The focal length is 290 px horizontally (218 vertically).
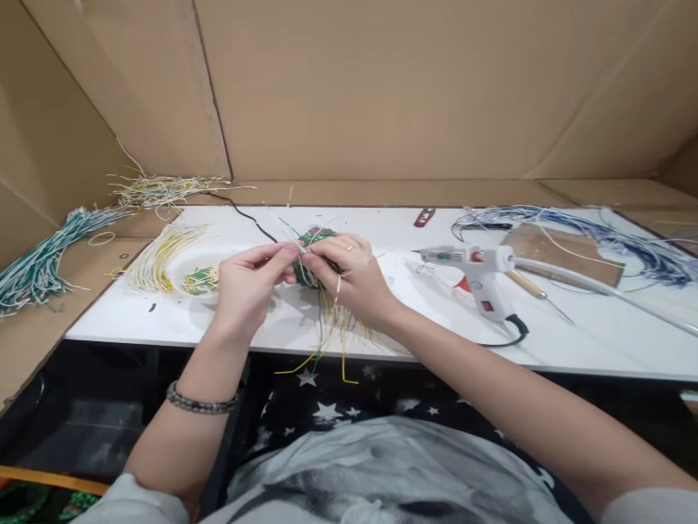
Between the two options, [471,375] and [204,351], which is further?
[471,375]

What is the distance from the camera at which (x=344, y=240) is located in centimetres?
32.2

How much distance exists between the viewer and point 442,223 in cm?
57.6

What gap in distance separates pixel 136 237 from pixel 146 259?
11.3cm

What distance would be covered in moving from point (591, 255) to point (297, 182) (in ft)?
1.884

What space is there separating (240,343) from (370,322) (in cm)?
13.1

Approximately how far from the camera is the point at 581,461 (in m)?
0.249

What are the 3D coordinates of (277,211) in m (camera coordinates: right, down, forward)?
(-0.149, -0.138, 0.585)

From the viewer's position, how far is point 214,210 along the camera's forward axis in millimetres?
564

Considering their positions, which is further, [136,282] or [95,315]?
[136,282]

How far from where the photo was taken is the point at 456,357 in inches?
11.23

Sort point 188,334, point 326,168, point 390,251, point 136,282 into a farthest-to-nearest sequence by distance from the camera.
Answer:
point 326,168 → point 390,251 → point 136,282 → point 188,334

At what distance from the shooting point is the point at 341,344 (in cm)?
32.4

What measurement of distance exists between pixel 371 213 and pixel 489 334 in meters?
0.352

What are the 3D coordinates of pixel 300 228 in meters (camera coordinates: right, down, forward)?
(-0.090, -0.083, 0.527)

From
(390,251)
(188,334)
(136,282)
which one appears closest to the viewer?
(188,334)

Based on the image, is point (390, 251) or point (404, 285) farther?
point (390, 251)

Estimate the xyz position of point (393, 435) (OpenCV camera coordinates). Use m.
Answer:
(0.053, 0.292, 0.387)

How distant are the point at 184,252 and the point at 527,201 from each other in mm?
669

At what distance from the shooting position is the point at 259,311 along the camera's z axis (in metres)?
0.263

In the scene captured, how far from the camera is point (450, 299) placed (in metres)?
0.407

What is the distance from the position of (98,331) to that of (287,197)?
1.616 ft

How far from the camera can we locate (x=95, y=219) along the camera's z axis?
47.1 centimetres
